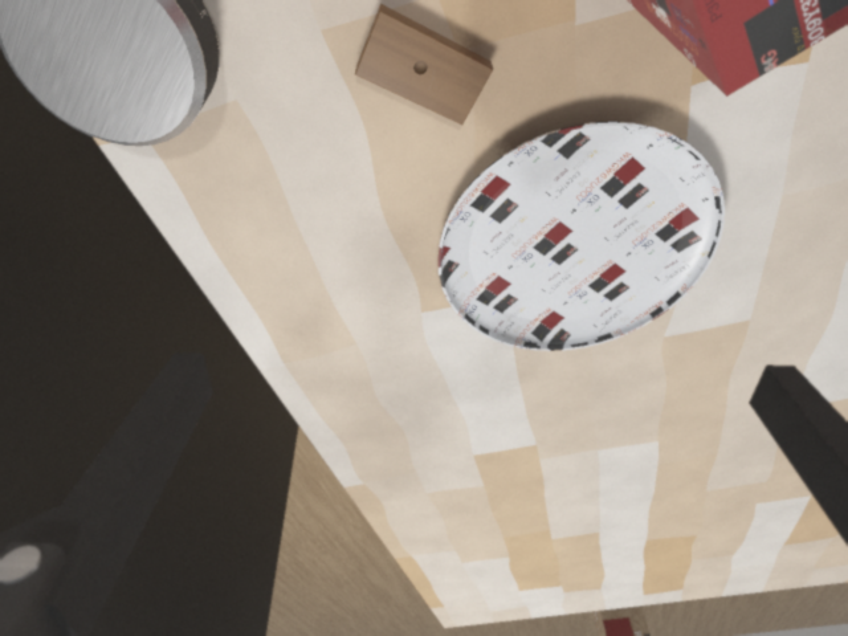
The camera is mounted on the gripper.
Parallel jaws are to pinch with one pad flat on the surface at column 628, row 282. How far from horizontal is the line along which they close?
90°.
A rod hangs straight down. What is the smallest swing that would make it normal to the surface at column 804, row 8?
0°.
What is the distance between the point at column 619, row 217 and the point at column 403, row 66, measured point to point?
16 cm.
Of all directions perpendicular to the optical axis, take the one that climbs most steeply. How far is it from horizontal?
44°.
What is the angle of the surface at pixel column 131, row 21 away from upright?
90°.
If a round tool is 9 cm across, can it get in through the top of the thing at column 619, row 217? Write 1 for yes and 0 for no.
1
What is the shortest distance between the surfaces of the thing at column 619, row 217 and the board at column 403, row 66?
3 cm.
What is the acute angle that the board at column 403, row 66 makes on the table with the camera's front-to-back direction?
62°.
